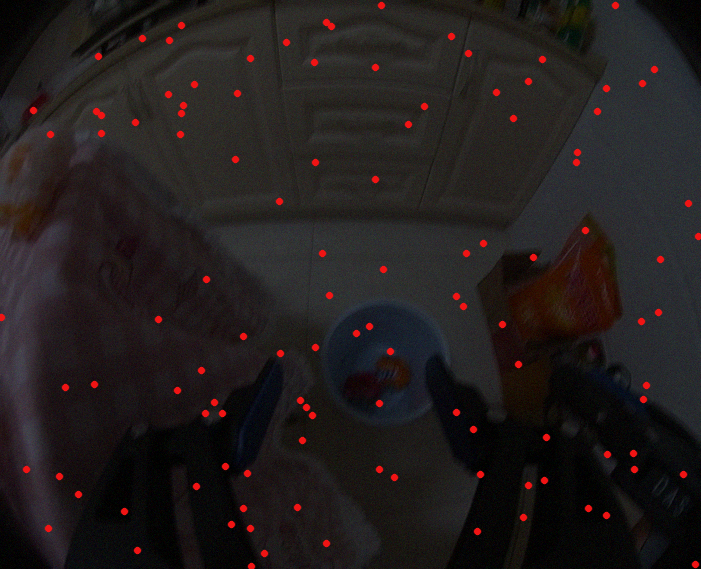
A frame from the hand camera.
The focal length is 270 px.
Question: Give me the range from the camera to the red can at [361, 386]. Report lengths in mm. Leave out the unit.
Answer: 667

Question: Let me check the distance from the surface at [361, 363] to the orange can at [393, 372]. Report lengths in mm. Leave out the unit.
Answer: 90

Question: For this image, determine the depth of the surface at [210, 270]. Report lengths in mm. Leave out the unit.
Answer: 215

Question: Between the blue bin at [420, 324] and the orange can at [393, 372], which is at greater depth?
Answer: orange can

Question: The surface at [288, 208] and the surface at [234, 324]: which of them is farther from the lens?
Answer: surface at [288, 208]

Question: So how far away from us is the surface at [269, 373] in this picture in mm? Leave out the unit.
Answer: 104

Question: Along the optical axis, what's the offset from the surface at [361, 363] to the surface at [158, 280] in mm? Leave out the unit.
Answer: -574

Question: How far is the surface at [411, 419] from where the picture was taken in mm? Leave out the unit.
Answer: 441

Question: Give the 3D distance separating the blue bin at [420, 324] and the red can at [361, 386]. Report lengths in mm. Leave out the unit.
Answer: 243

